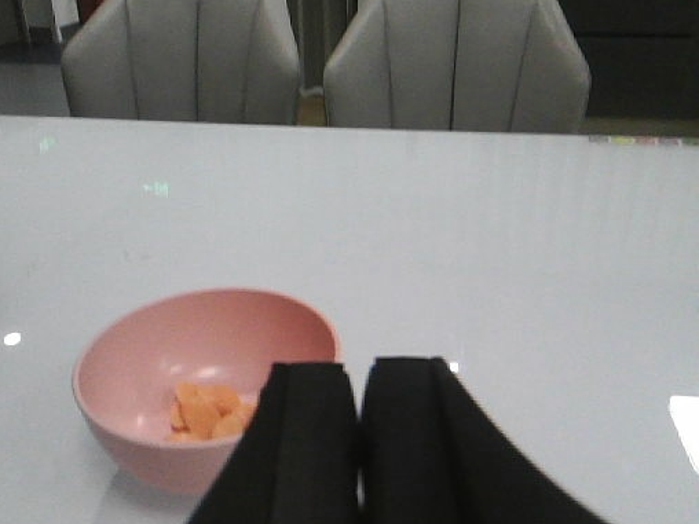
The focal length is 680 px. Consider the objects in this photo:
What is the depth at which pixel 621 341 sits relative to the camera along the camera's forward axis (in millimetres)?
467

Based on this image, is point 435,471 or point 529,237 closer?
point 435,471

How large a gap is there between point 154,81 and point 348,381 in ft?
4.589

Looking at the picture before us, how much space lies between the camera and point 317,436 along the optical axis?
0.298 ft

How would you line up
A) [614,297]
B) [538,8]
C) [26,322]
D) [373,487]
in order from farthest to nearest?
[538,8]
[614,297]
[26,322]
[373,487]

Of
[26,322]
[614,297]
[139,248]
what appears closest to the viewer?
[26,322]

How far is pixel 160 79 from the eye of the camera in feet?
4.547

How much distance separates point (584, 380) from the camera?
43.0cm

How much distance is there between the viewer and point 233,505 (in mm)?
78

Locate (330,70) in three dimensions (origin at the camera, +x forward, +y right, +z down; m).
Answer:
(1.225, -0.034, -0.350)

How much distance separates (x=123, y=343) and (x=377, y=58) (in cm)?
98.6

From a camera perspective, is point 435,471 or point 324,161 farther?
point 324,161

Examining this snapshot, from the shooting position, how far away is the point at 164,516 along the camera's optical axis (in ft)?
1.101

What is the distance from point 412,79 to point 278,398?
49.32 inches

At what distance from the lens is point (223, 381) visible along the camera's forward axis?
1.341 feet

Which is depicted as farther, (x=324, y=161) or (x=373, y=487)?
(x=324, y=161)

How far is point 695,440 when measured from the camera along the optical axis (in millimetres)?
383

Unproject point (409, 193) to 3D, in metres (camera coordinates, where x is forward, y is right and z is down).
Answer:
(0.707, 0.063, -0.072)

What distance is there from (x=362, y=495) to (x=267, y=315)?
0.327 meters

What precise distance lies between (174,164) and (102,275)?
0.274 m

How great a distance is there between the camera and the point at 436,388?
0.334 feet

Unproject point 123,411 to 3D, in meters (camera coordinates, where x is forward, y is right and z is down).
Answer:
(0.373, -0.123, 0.081)

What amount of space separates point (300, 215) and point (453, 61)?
2.507 feet
